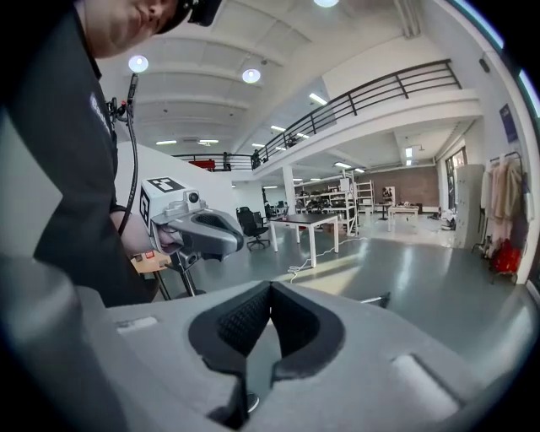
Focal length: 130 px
1. From the camera's point of view, is pixel (338, 129) or pixel (219, 233) farther away? Reply in plain English.
Probably pixel (338, 129).
2. Say which is more distant from the camera: pixel (240, 261) or pixel (214, 288). Reply in plain English.
It would be pixel (240, 261).
3. Checking: how far is pixel (299, 151) from my camera right now in metres? No need to be exact. Reply in plain English.
I'd say 3.5 m.
